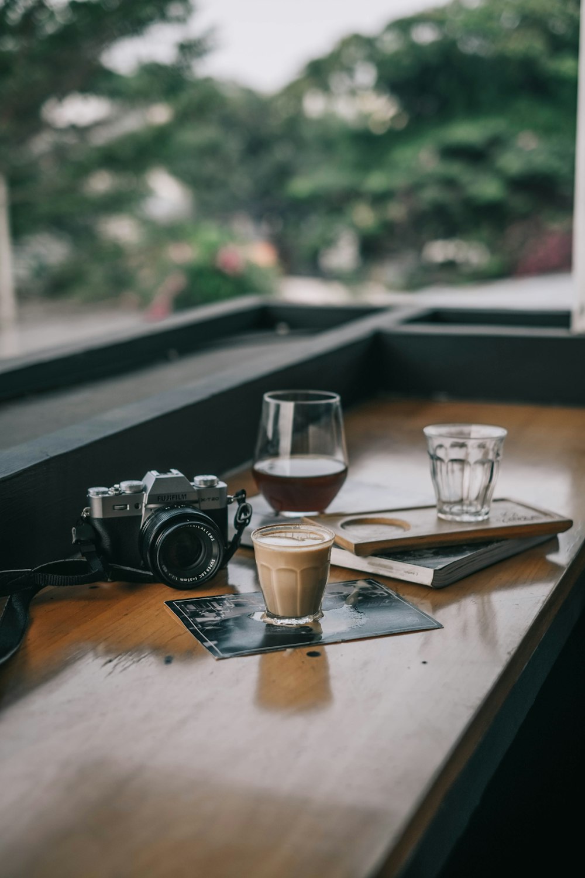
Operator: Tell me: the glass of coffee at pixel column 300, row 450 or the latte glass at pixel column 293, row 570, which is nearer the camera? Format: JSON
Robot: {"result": "latte glass"}
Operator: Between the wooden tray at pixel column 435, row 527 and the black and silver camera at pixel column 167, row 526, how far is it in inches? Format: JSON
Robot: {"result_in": 8.6}
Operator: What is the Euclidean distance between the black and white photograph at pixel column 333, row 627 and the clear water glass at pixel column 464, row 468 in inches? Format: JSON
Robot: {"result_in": 8.8}
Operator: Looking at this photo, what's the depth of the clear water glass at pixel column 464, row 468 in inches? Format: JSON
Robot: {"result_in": 45.1}
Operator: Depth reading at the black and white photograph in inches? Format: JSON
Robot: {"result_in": 38.7}
